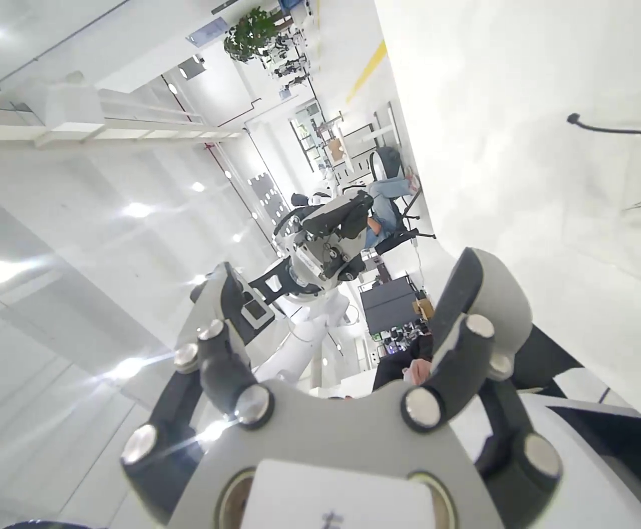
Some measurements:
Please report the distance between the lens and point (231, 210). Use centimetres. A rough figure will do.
I'd estimate 604 cm.

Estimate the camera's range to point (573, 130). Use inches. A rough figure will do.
Somewhere near 7 in.

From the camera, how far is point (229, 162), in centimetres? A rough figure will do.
The camera is 636 cm from point (229, 162).

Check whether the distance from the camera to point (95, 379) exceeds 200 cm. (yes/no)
Yes.

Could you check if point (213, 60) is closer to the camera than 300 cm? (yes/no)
No.

